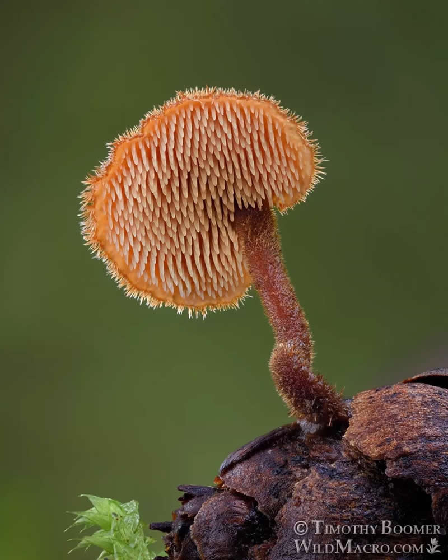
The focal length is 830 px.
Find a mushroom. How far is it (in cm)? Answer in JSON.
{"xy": [213, 219], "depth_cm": 7.0}
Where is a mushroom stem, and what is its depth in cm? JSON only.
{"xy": [286, 321], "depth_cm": 6.4}
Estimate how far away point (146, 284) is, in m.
0.072
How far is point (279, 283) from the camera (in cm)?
6.5
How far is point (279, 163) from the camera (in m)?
0.065
